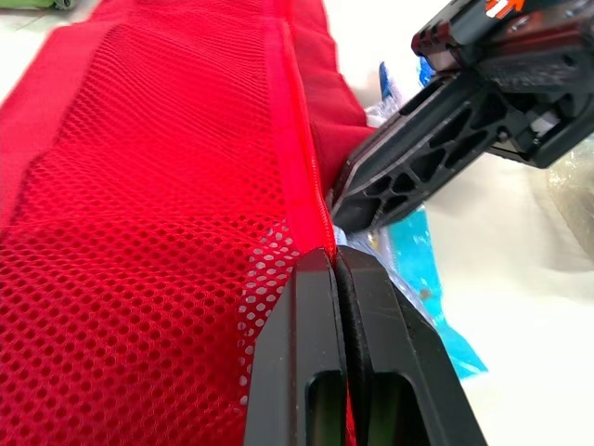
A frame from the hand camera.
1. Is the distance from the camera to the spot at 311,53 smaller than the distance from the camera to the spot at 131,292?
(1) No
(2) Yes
1
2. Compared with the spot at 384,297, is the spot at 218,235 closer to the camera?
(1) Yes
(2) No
2
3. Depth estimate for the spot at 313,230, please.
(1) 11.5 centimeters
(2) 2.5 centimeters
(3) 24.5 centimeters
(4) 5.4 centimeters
1
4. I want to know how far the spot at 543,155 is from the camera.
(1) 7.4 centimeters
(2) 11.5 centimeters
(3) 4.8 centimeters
2
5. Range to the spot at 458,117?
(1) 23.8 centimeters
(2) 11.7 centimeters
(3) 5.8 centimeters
2
